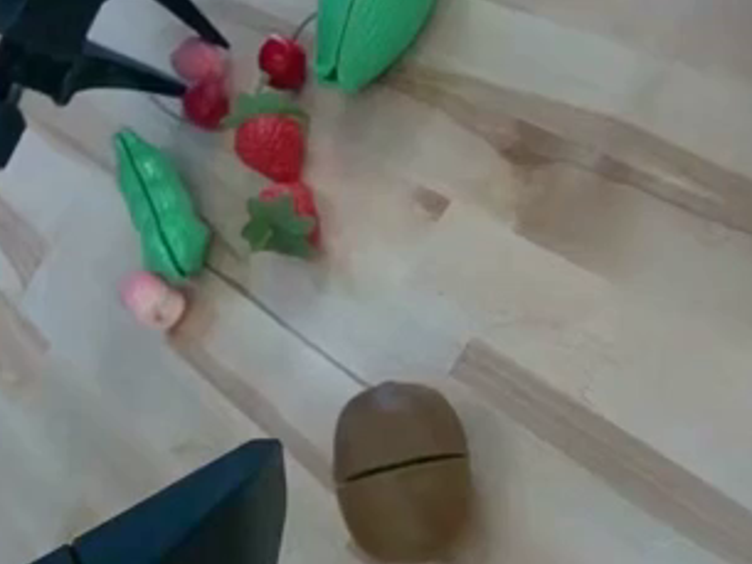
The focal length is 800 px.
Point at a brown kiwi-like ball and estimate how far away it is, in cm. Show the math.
Location: (403, 451)
Edge pixels: (393, 382), (412, 563)
Span in the image = sqrt((412 - 393)^2 + (563 - 382)^2) = 182 px
True span ≈ 6.4 cm
Distance = focal length * true span / span in the image = 800 * 6.4 / 182 = 28.1 cm
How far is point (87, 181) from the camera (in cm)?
47.3
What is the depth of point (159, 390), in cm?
40.1
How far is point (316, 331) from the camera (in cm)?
36.1
